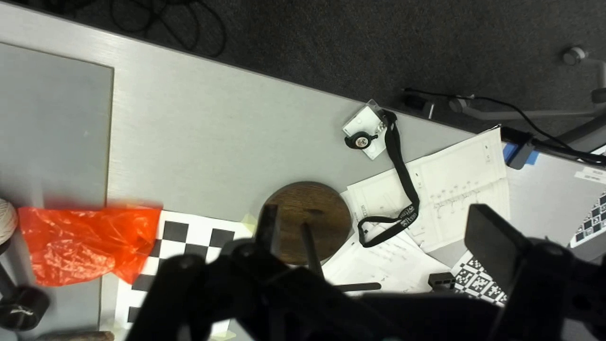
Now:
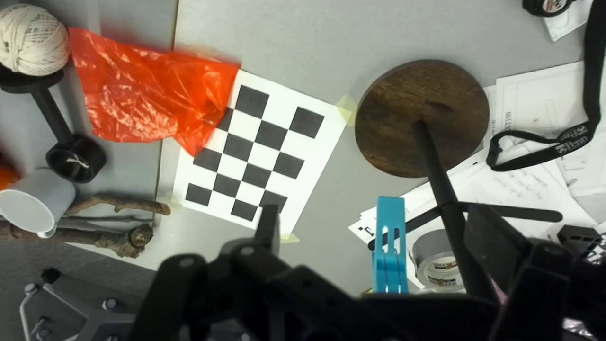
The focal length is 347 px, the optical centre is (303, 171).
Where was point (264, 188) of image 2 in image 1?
hidden
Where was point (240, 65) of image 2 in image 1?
[162, 207]
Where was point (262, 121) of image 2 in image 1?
[186, 244]
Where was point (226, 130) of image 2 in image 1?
[157, 256]
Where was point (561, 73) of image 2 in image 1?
[385, 176]
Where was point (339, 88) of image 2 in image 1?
[241, 210]
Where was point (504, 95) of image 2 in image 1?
[355, 195]
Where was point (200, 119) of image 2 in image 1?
[134, 253]
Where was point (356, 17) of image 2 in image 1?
[242, 163]
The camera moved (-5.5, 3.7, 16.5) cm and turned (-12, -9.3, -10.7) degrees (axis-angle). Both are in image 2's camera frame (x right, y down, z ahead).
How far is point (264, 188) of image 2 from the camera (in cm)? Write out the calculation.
Match in image 1: hidden, so can't triangulate
Estimated depth ~ 56.8 cm
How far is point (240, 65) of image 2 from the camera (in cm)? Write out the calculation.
Match in image 1: (162, 207)
Lens distortion: small
Corrected for the turn = (162, 207) rotated by (12, 9.3, 10.7) degrees = (226, 114)
Parallax in y = 114 - 65 = 49 px
Pixels from centre = 114 - 171 = -57 px
Depth = (focal length * move down - pixels from centre * move ahead) / parallax = (347 * 3.7 - (-57) * 16.5) / 49 = (1283.9 - (-940.5)) / 49 = 2224.4 / 49 = 45.4 cm
